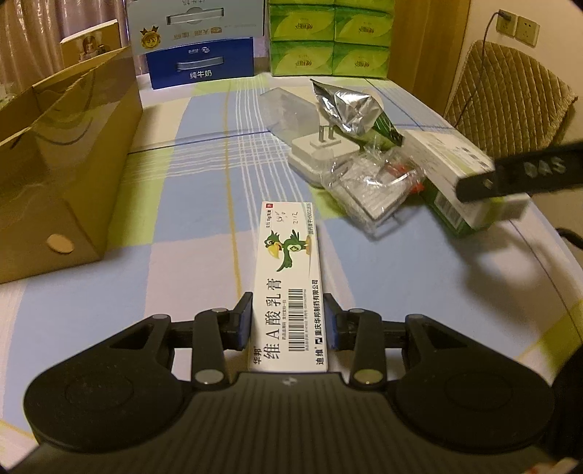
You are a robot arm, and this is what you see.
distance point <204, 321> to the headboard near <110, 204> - no headboard visible
